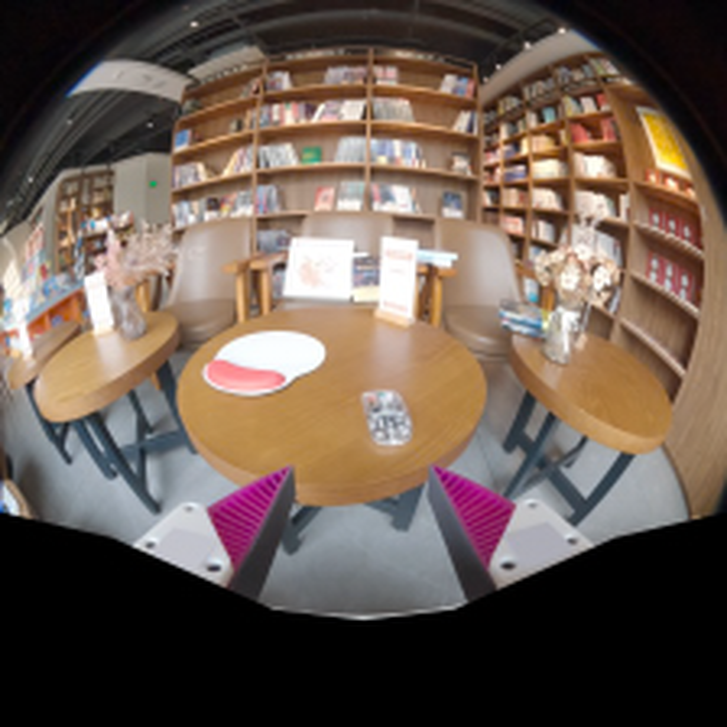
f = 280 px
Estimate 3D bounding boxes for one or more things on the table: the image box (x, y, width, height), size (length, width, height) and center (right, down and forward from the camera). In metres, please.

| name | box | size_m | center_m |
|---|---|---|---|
| clear glass ashtray | [360, 389, 52, 56] | [0.105, 0.060, 0.021] | [0.032, 0.077, 0.401] |

